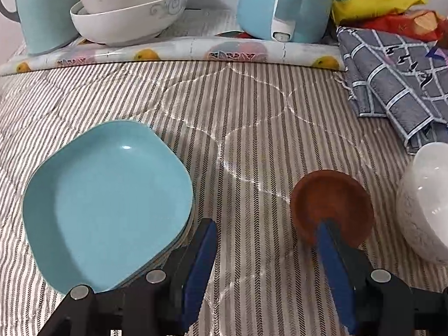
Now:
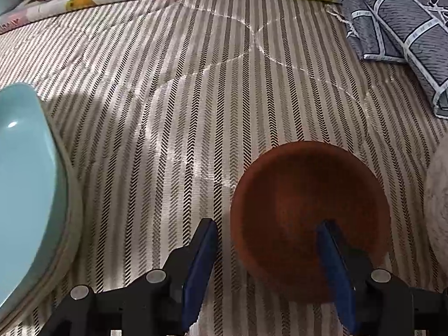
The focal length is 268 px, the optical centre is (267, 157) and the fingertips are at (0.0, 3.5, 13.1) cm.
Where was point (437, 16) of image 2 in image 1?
[411, 83]
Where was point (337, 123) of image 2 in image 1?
[342, 160]
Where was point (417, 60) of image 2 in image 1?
[394, 118]
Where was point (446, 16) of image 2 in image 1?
[422, 78]
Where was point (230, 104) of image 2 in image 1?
[276, 149]
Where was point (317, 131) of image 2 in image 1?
[330, 166]
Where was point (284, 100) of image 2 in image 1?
[309, 146]
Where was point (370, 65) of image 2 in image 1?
[364, 120]
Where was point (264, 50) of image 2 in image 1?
[294, 111]
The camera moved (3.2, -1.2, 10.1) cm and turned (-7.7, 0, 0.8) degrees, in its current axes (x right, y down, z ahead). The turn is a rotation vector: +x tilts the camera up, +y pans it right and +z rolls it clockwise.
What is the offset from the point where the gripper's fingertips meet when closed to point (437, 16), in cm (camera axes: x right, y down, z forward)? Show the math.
In image 1: (411, 83)
Lens distortion: too large to triangulate
Depth by eye ≈ 19.4 cm
Right of the camera ≈ 16.5 cm
Down from the camera ≈ -13.7 cm
From the fingertips = (right, down, depth) - fingertips = (16.5, -13.7, 19.4) - (0.0, 3.5, 13.1) = (16.5, -17.2, 6.3) cm
Between the fingers? no
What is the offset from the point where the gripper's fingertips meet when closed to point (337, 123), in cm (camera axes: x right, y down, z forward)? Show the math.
In image 1: (342, 160)
Lens distortion: small
With the camera's turn undone = (342, 160) rotated by (7.7, 0, -0.8) degrees = (342, 123)
Parallax in x = 342 - 337 = 5 px, too small to triangulate
Depth by eye ≈ 16.9 cm
Right of the camera ≈ 4.5 cm
Down from the camera ≈ -2.3 cm
From the fingertips = (right, down, depth) - fingertips = (4.5, -2.3, 16.9) - (0.0, 3.5, 13.1) = (4.5, -5.8, 3.8) cm
Between the fingers? no
